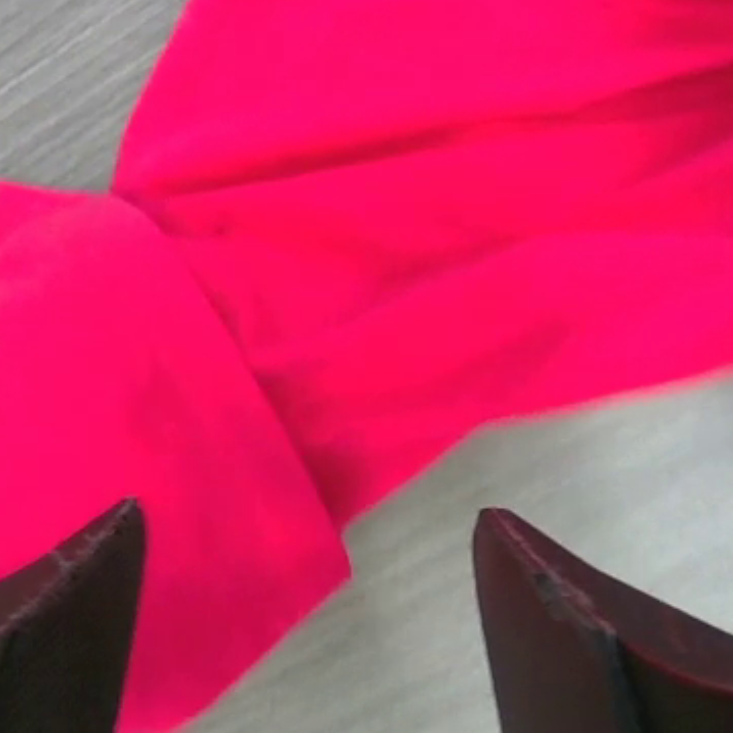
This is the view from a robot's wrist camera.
The red cloth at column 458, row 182 is on the left or the right of the end effector?
Answer: Right.
